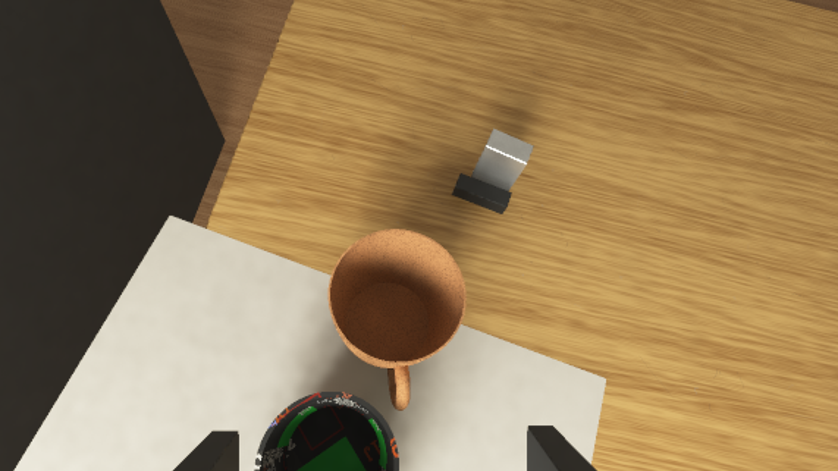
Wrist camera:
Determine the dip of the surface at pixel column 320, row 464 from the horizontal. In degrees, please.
0°
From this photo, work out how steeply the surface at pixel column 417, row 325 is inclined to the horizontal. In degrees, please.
0°
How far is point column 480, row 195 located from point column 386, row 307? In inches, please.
5.7 inches
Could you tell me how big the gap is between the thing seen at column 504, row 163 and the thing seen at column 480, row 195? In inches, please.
0.2 inches
